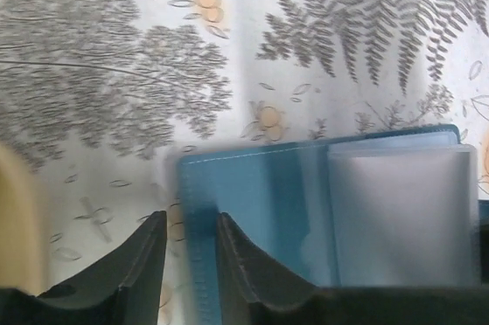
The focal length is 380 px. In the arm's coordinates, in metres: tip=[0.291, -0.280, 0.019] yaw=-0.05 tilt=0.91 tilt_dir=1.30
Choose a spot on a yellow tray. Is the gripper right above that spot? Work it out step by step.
Yellow tray: pixel (13, 253)
Going straight down, the gripper lands at: (183, 216)
Offset right in the image ≈ -0.067 m
Offset up in the image ≈ -0.012 m
Image right, in the arm's axes = (cos(yaw), sin(yaw)) = (cos(-0.05), sin(-0.05)) = (0.999, -0.050)
Image up, in the arm's axes = (-sin(yaw), cos(yaw)) = (0.050, 0.999)
Move = offset right * image right + offset up * image up = -0.067 * (0.999, -0.050) + (-0.012) * (0.050, 0.999) = (-0.068, -0.009) m
New position = tip + move = (0.291, -0.280) + (-0.068, -0.009) = (0.223, -0.289) m
Length of the move = sqrt((-0.068)^2 + (-0.009)^2) = 0.069 m
Lined up (within 0.02 m)? 0.069 >= 0.02, so no
